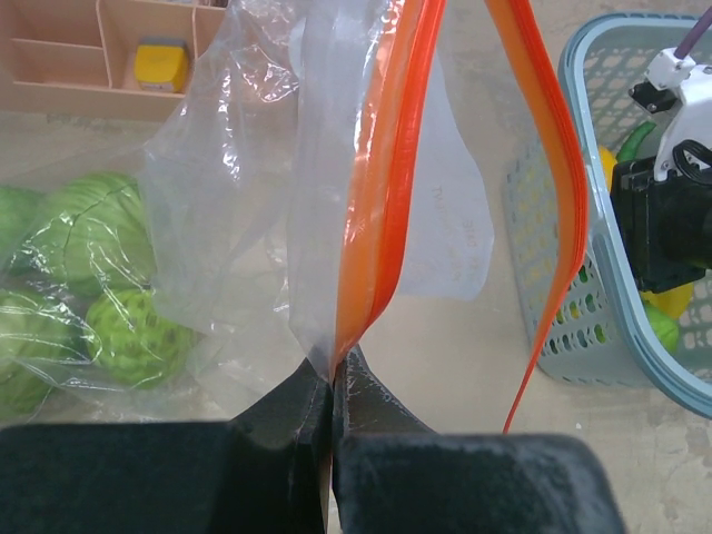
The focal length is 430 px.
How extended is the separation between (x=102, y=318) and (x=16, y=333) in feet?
0.170

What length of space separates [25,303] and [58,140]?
20.9 cm

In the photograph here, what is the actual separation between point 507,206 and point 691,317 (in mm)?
204

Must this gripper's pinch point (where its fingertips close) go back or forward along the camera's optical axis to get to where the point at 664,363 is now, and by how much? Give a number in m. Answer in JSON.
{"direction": "forward", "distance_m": 0.094}

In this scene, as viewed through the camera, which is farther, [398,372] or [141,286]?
[398,372]

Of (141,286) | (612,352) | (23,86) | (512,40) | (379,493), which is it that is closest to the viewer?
(379,493)

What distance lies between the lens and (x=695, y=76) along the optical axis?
0.274 metres

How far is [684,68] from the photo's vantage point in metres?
0.273

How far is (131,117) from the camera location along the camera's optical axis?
0.435m

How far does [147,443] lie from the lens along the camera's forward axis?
0.105 ft

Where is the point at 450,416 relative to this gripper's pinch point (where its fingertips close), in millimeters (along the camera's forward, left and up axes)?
(241, -88, -107)

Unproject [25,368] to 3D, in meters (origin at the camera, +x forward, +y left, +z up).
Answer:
(0.284, 0.223, -0.065)

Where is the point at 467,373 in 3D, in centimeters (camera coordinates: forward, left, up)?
(40.3, -9.9, -9.5)

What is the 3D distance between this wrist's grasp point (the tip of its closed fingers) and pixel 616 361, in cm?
22.2

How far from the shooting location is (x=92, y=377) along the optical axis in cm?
30.4

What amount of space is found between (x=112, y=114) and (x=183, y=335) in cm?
26.0

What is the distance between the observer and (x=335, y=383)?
10.0 centimetres

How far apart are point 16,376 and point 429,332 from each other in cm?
32.0

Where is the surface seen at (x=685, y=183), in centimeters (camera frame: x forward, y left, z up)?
(29.4, -22.3, 6.0)

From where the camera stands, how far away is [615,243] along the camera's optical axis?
0.270 m

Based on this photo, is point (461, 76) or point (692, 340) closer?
point (692, 340)

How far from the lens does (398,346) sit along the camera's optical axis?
1.321 ft

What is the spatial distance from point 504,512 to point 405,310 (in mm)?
386

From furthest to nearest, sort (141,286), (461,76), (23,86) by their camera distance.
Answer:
(461,76)
(23,86)
(141,286)

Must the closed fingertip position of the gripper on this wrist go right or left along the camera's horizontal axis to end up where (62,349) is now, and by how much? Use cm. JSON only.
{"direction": "left", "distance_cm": 19.9}

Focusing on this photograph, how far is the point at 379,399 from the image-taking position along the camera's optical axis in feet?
0.292
